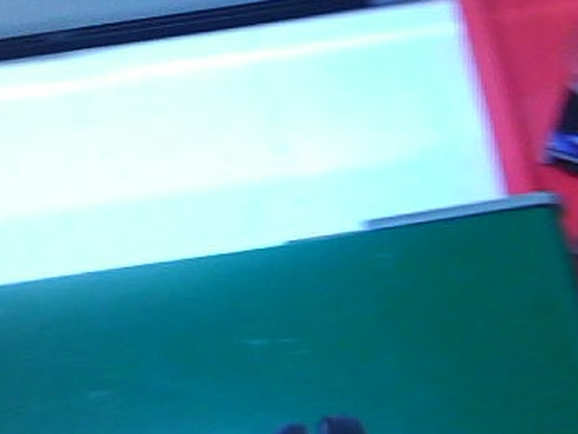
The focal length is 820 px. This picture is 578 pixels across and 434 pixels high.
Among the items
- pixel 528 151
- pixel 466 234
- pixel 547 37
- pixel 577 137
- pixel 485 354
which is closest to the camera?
pixel 485 354

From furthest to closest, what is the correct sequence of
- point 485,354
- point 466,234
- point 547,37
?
point 547,37 > point 466,234 > point 485,354

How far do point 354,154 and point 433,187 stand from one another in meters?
0.045

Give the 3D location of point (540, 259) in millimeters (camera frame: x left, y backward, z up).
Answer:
(-94, -304, -16)

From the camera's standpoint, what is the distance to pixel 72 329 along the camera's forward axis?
0.317 meters

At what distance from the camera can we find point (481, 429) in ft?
0.911

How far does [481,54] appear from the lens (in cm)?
40.4

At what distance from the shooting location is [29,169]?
0.446m

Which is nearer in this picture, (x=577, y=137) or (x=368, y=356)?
(x=368, y=356)

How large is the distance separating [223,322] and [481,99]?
17.3 cm

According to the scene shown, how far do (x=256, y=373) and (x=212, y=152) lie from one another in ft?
0.547

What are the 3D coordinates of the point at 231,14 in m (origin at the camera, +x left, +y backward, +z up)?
(0.032, -0.468, 0.113)

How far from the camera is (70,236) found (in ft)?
1.388

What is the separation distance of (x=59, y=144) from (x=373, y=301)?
0.224 metres

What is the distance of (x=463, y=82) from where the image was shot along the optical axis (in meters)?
0.436

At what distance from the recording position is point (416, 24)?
45.7 cm

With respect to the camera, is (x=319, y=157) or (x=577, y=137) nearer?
(x=577, y=137)

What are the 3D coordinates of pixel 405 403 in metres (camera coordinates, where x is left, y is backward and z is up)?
(-0.041, -0.286, -0.066)

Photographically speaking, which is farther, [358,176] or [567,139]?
[358,176]

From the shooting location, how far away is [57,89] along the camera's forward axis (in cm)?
46.8

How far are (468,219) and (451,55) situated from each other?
0.157 metres

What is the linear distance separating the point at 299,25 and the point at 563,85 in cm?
14.8

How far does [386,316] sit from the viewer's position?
0.991 ft
